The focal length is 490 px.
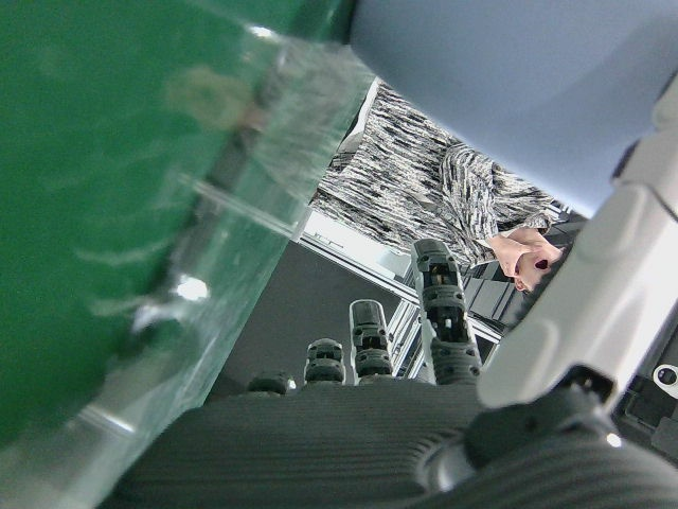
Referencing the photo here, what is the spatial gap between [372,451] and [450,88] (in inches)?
3.35

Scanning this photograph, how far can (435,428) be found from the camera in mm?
84

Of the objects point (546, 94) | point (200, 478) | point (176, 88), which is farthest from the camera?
point (546, 94)

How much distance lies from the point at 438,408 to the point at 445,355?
0.284ft

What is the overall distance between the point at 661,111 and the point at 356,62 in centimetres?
10.3

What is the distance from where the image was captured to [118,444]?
0.112 metres

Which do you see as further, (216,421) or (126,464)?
(126,464)

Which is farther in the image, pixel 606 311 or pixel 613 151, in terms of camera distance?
pixel 613 151

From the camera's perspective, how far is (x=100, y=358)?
0.249ft

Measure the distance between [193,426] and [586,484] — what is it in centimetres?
6.3

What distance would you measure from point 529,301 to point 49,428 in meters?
0.077

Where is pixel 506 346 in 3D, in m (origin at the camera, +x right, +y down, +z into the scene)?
(0.027, 0.014, 0.079)

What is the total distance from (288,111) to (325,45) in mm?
18

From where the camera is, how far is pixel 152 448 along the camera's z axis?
0.086 metres

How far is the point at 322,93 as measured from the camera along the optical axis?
0.446ft

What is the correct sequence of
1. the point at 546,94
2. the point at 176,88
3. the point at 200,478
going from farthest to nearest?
the point at 546,94 → the point at 200,478 → the point at 176,88

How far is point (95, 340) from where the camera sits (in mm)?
71

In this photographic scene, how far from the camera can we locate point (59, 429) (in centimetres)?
7.5

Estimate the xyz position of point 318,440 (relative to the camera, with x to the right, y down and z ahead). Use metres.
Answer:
(-0.004, 0.030, 0.082)

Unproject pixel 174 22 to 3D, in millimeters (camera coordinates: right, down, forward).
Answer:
(-17, -24, 50)

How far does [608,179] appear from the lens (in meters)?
0.114

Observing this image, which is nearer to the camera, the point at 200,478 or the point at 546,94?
the point at 200,478

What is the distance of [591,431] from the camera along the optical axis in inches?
2.69
